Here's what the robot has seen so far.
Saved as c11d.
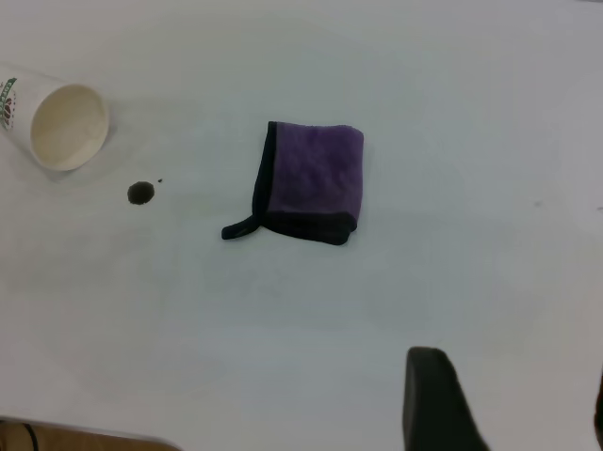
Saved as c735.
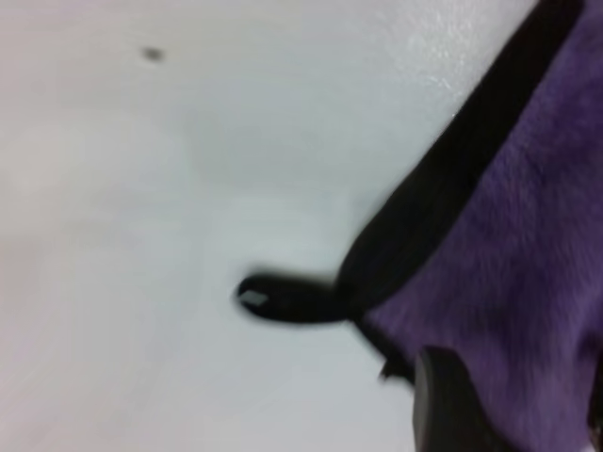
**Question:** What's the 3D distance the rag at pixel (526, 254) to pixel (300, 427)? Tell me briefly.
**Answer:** Straight-line distance, the rag at pixel (526, 254) to pixel (300, 427): 0.129 m.

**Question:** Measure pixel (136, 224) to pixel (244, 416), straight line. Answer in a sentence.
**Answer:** The direct distance between pixel (136, 224) and pixel (244, 416) works out to 0.099 m.

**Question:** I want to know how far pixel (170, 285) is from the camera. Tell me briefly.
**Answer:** Pixel (170, 285) sits 0.235 m from the camera.

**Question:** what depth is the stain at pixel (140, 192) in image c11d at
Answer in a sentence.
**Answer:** The range from the camera to the stain at pixel (140, 192) in image c11d is 0.572 m.

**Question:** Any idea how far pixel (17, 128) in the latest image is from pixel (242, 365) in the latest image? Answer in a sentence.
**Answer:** distance from pixel (17, 128) in the latest image to pixel (242, 365) in the latest image is roughly 0.130 m

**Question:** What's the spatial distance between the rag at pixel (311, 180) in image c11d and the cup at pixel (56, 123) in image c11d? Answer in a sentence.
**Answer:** The distance separating the rag at pixel (311, 180) in image c11d and the cup at pixel (56, 123) in image c11d is roughly 0.262 m.

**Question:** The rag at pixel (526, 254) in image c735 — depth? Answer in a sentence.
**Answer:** Along the camera's viewing axis, the rag at pixel (526, 254) in image c735 is 0.175 m out.

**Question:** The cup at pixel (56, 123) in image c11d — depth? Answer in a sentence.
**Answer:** The depth of the cup at pixel (56, 123) in image c11d is 0.578 m.

